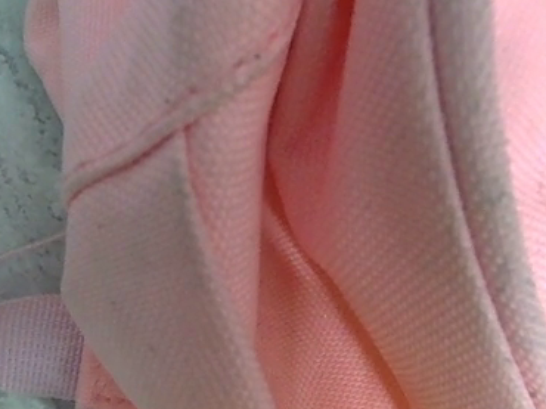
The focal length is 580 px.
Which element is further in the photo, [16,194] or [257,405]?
[16,194]

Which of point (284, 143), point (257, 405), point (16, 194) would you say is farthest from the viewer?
point (16, 194)

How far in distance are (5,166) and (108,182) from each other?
0.200 feet

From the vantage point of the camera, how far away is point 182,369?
0.07 meters

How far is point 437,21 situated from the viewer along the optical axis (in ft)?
0.23

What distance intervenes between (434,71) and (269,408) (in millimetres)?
44

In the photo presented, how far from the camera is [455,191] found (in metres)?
0.07

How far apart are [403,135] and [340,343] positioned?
0.04 meters

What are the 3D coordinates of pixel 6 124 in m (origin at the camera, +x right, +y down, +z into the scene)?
(-0.058, -0.017, 0.126)

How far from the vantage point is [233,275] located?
7.1 cm

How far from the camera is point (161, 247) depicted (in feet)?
0.23

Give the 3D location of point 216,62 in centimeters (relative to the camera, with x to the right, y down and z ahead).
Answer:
(-0.7, -1.7, 7.1)

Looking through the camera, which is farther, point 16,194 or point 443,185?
point 16,194

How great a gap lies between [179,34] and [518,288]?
0.05 meters

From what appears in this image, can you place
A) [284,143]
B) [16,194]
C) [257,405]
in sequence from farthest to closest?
[16,194], [284,143], [257,405]

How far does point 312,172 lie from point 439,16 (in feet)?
0.09

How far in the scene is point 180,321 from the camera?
7.0cm

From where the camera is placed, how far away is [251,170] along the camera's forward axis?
0.07 metres

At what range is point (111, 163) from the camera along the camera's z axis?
0.246 ft

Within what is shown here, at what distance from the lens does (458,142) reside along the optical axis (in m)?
0.07

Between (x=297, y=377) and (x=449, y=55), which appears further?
(x=297, y=377)

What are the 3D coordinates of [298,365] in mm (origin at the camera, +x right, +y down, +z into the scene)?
(4, 28, 98)

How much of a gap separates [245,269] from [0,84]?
83 millimetres
